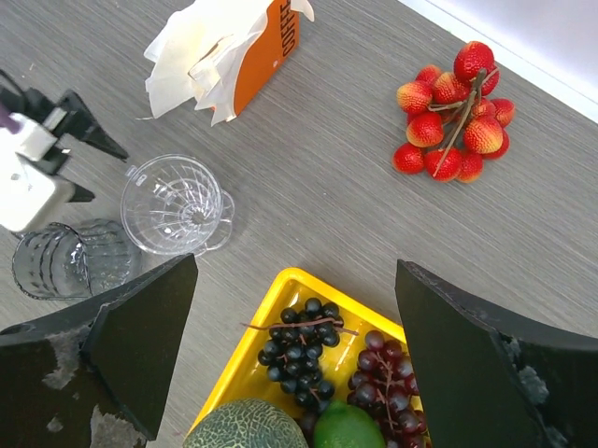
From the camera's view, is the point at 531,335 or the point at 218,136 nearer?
the point at 531,335

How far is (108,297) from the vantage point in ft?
0.33

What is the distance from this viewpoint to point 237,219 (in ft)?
1.46

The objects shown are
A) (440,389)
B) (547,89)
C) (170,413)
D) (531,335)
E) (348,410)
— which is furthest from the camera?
(547,89)

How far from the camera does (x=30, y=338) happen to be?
0.07m

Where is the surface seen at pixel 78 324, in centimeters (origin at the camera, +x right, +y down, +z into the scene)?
(-4.8, 2.2, 7.9)

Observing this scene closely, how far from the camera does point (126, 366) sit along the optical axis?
0.306 feet

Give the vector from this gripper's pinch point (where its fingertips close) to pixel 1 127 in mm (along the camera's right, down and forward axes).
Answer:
(-173, -74, 63)

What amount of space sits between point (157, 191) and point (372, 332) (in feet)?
1.00

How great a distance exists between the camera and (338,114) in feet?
1.50

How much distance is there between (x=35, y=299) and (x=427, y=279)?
49.0 centimetres

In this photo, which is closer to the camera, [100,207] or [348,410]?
[348,410]

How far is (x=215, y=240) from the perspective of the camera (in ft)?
1.46

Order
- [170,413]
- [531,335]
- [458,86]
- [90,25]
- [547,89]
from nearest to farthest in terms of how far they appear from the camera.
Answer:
[531,335]
[458,86]
[170,413]
[547,89]
[90,25]

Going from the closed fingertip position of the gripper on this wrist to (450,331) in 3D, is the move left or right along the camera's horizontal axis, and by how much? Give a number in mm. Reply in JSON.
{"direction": "right", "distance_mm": 43}

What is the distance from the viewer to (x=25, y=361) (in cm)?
5.9

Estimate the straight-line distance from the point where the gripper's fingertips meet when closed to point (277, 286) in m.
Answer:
0.22

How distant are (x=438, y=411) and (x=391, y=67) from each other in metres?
0.45

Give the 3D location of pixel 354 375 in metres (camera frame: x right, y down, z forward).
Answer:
(0.056, 0.157, 0.375)

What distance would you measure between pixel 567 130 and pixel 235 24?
1.323 feet

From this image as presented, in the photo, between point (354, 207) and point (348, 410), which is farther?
point (354, 207)

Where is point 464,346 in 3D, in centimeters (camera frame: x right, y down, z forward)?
(4.0, 3.0, 8.8)

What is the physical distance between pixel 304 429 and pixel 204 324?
6.31 inches

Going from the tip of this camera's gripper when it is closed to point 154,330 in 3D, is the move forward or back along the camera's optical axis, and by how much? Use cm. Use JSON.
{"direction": "back", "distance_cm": 3.9}

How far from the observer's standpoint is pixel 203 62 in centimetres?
35.1

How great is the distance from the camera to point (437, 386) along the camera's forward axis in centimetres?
10.5

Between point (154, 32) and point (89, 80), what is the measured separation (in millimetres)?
110
